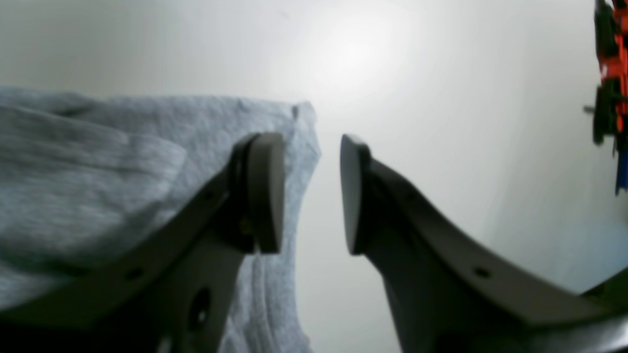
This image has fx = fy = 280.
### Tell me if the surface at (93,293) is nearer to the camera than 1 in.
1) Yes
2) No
2

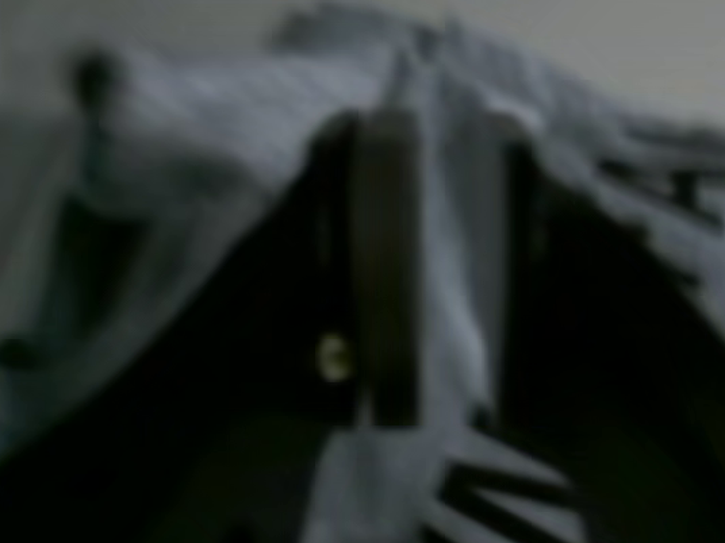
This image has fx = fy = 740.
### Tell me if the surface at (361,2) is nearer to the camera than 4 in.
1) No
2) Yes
1

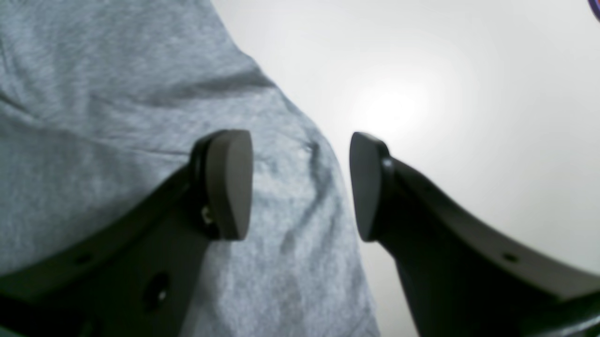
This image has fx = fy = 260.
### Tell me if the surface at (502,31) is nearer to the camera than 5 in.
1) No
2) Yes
1

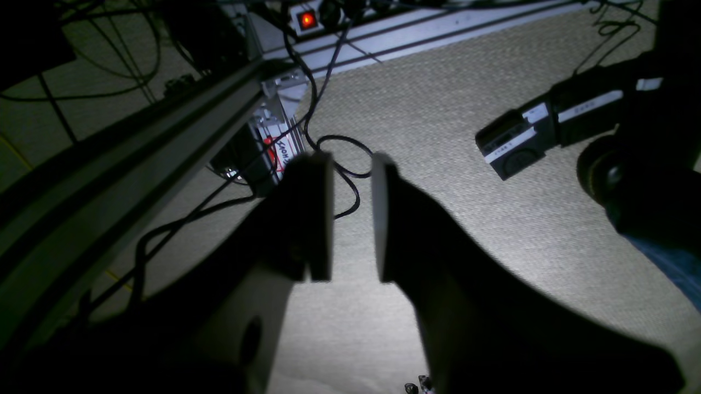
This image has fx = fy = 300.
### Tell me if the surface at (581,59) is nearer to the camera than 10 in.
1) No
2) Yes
1

